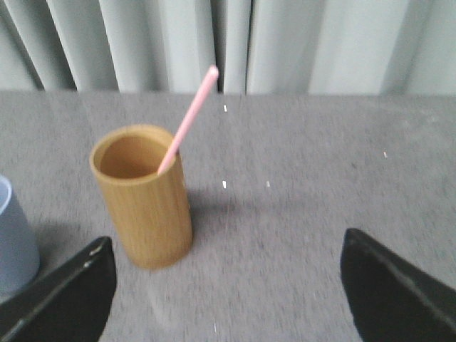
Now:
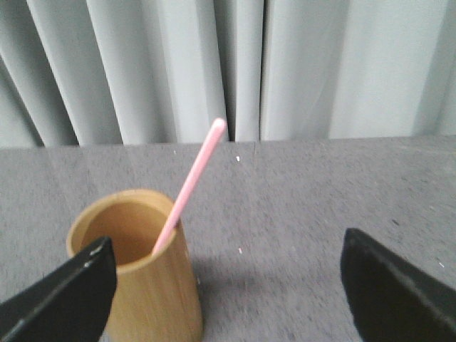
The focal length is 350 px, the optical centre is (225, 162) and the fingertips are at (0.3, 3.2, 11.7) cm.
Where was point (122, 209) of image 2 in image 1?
[131, 142]
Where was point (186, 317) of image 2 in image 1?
[181, 226]
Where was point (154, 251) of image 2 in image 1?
[159, 170]
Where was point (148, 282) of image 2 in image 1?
[154, 193]
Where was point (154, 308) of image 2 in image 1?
[158, 214]
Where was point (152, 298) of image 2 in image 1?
[156, 207]
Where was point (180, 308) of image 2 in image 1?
[177, 218]
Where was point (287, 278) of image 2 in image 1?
[261, 205]
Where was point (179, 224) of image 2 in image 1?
[178, 153]
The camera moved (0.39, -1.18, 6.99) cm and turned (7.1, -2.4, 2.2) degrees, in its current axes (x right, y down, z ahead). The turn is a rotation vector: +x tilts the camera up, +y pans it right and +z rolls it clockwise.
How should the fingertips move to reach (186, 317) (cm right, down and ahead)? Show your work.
Match in image 1: (181, 226)
Lens distortion: small
Without the rotation = (181, 226) rotated by (-7.1, 2.4, -2.2) degrees = (198, 273)
Disparity in y = 273 − 317 = -44 px
Pixels from centre = 273 − 162 = 111 px
Depth = (focal length × move down − pixels from centre × move ahead) ÷ disparity = (350 × (-1.18) − 111 × 6.99) ÷ (-44) = (-413 − 775.89) ÷ (-44) = -1188.89 ÷ (-44) = 27.0 cm
Right of the camera ≈ -3.0 cm
Down from the camera ≈ 11.8 cm
From the fingertips = (right, down, depth) − fingertips = (-3.0, 11.8, 27.0) − (0.3, 3.2, 11.7) = (-3.3, 8.6, 15.3) cm
Between the fingers? no
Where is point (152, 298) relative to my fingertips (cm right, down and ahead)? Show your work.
Match in image 1: (156, 207)
Lens distortion: small
Without the rotation = (156, 207) rotated by (-7.1, 2.4, -2.2) degrees = (172, 254)
Disparity in y = 254 − 298 = -44 px
Pixels from centre = 254 − 162 = 92 px
Depth = (focal length × move down − pixels from centre × move ahead) ÷ disparity = (350 × (-1.18) − 92 × 6.99) ÷ (-44) = (-413 − 643.08) ÷ (-44) = -1056.08 ÷ (-44) = 24.0 cm
Right of the camera = (x − centre x) × depth ÷ focal length = (152 − 225) × 24.0 ÷ 350 = -5.0 cm
Down from the camera = (y − centre y) × depth ÷ focal length = (298 − 162) × 24.0 ÷ 350 = 9.3 cm
From the fingertips = (right, down, depth) − fingertips = (-5.0, 9.3, 24.0) − (0.3, 3.2, 11.7) = (-5.3, 6.1, 12.3) cm
Between the fingers? no
